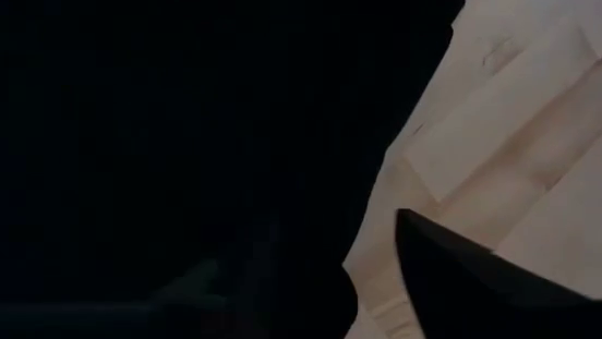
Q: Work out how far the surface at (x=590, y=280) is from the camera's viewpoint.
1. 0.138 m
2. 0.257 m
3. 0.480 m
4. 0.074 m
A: 2. 0.257 m
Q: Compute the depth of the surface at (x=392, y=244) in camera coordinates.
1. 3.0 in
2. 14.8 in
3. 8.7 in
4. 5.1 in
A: 3. 8.7 in
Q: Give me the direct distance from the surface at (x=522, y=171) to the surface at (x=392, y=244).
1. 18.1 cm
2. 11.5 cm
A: 2. 11.5 cm
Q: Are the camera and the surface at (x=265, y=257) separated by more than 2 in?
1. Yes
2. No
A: 1. Yes
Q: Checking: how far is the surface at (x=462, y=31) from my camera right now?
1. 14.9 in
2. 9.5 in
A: 2. 9.5 in
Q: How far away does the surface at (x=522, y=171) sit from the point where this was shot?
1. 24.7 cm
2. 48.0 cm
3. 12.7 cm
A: 1. 24.7 cm
